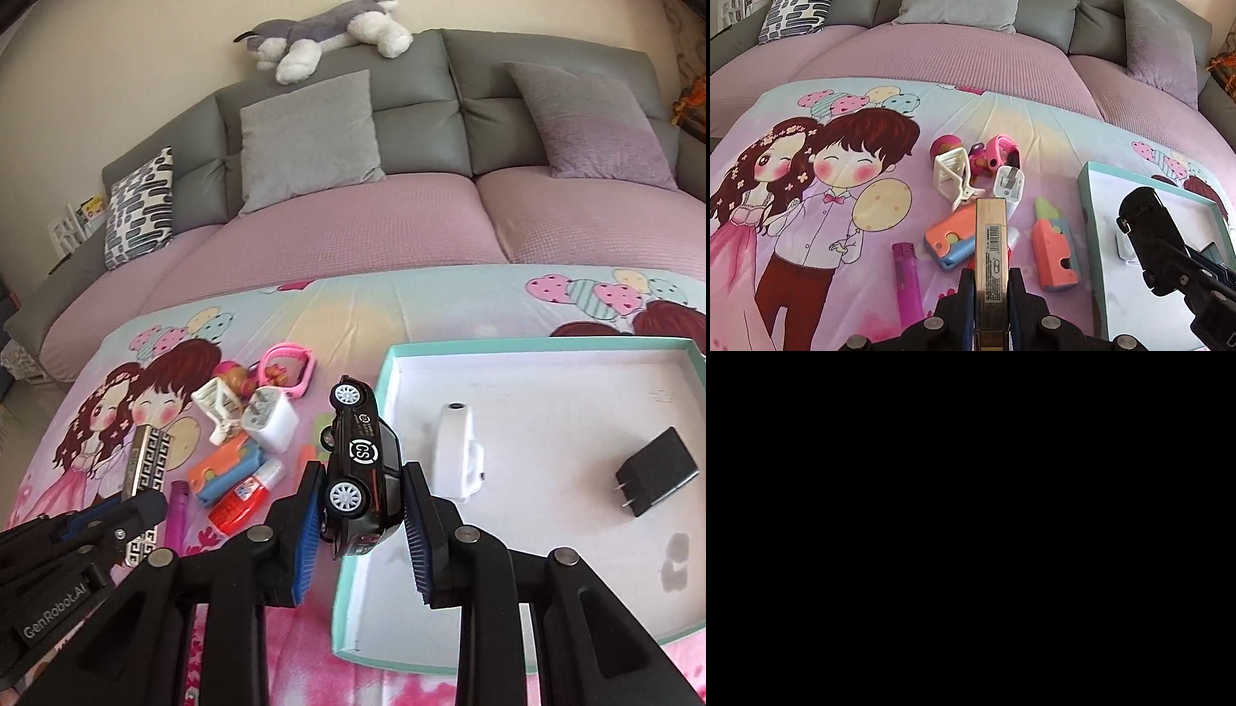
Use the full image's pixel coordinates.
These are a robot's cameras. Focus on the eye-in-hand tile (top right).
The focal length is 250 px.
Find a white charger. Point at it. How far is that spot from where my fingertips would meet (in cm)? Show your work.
Where the fingertips would meet: at (987, 277), depth ≈ 13.1 cm
White charger: at (1009, 184), depth ≈ 23.3 cm
Forward = object depth − fingertip depth = 23.3 − 13.1 = 10.2 cm
Right of the fingertips ≈ 2.1 cm
Down from the fingertips ≈ -6.1 cm
Straight-line distance = √(forward² + right² + down²) = √(10.2² + 2.1² + (-6.1)²) = 12.1 cm
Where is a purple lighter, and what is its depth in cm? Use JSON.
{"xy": [907, 281], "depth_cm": 19.3}
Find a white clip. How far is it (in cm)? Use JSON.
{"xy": [952, 172], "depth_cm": 21.6}
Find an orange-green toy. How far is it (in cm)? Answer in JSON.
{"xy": [1053, 249], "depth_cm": 22.4}
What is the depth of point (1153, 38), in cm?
60.1
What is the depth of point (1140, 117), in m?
0.495
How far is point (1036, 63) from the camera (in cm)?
54.1
